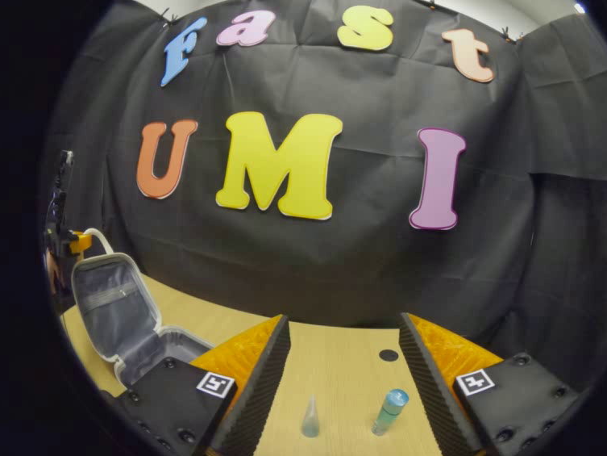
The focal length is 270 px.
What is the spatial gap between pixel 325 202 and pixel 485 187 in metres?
0.506

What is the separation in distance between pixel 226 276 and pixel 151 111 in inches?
29.13

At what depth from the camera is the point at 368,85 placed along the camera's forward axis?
659 millimetres

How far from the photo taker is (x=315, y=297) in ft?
2.659

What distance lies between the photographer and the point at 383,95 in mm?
659

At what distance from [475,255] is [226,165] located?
33.46 inches

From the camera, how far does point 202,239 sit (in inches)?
32.72

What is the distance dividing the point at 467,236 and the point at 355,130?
0.499 meters

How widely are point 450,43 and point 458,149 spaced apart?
0.465 metres

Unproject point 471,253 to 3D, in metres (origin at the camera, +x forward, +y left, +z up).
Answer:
(0.718, -0.528, -0.092)

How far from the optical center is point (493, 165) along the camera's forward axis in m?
0.659

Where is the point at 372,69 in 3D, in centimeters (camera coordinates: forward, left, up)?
(64.6, -18.8, 54.4)

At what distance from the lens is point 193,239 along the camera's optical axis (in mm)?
838

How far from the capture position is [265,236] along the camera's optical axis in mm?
790

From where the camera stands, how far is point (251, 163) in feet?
2.470

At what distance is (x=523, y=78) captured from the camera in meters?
0.576

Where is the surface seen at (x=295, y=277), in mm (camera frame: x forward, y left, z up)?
(803, 26, -169)

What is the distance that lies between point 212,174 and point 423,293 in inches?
31.14
